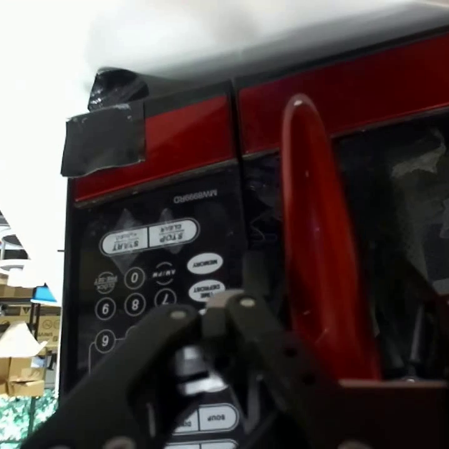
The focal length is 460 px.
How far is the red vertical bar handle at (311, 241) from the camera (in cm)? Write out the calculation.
True span: about 2.5 cm
Endpoints: (285, 247), (353, 233)
Span in the image = sqrt((353 - 285)^2 + (247 - 233)^2) = 69 px
Depth = focal length * true span / span in the image = 460 * 2.5 / 69 = 16.7 cm
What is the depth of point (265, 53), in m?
0.26
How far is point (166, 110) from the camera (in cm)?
24.5
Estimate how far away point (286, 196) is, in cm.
17.5
